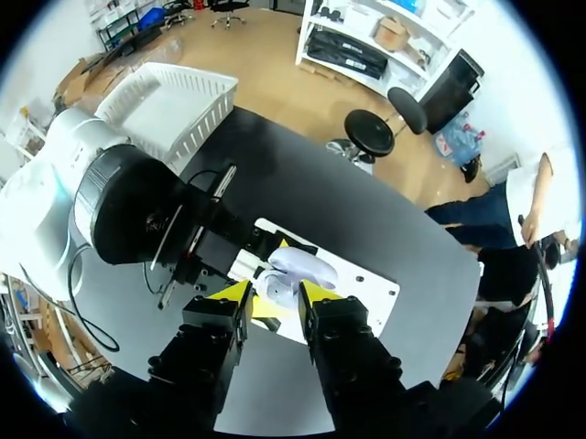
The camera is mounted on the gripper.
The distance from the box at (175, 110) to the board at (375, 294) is 22.8 inches.
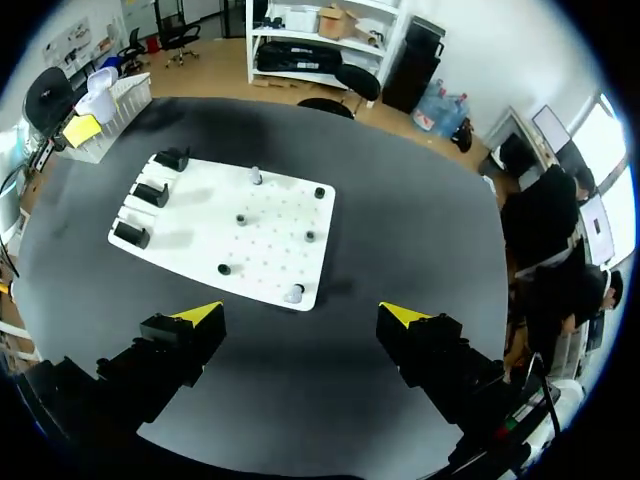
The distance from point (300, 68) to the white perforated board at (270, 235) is 74.7 inches.
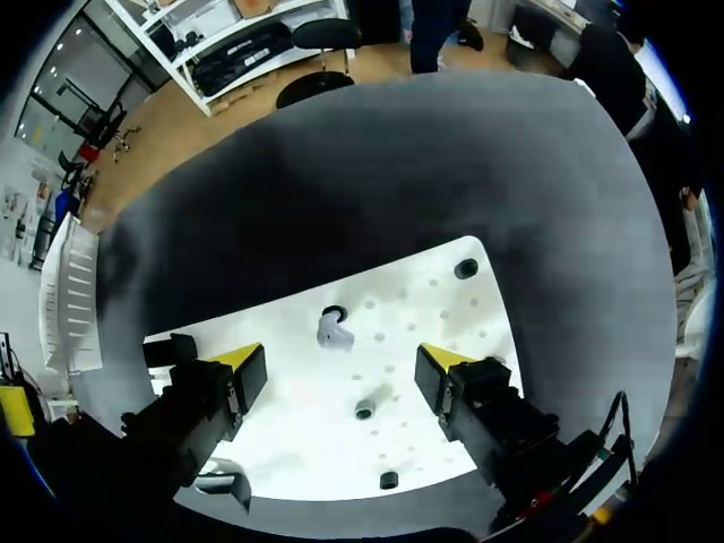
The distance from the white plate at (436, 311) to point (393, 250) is 1.8 inches.
